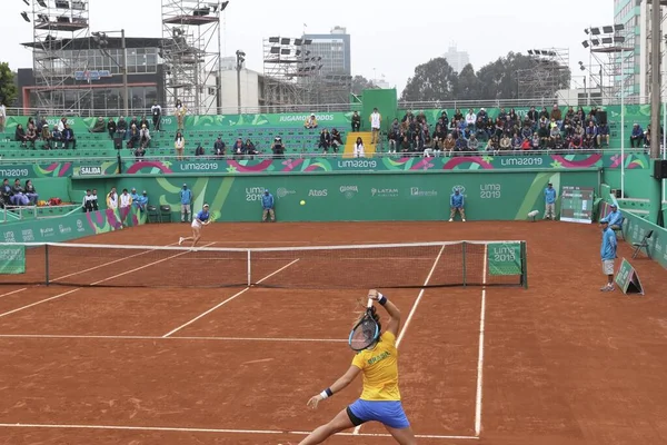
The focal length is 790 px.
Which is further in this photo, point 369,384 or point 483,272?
point 483,272

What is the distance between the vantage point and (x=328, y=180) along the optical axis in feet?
134

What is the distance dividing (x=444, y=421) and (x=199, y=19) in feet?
180

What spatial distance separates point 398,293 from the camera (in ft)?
64.2

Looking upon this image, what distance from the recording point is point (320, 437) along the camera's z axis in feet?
25.2

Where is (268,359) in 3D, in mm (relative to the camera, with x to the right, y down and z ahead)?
(-1113, 2349, 13461)

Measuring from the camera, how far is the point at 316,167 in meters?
40.9

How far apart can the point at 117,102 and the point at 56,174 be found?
3454 centimetres

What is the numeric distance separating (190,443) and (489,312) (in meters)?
8.90

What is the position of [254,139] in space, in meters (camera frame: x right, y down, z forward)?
(-4.76, -4.96, 47.16)

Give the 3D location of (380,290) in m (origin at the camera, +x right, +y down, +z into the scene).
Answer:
(1.18, 1.71, 19.72)

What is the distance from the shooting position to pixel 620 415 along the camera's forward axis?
10117 millimetres

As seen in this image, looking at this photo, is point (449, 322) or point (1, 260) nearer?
point (449, 322)

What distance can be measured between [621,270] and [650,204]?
26.0 feet

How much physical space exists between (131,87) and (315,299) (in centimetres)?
6008

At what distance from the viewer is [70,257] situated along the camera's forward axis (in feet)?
91.6

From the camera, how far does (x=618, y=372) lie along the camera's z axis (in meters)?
12.1

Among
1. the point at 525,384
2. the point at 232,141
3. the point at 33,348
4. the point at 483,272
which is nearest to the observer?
the point at 525,384

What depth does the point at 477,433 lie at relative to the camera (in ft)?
31.7

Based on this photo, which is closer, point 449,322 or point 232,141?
point 449,322

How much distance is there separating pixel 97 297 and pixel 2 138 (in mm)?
29960

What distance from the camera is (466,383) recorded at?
462 inches

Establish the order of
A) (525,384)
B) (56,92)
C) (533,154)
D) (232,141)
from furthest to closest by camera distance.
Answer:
(56,92), (232,141), (533,154), (525,384)
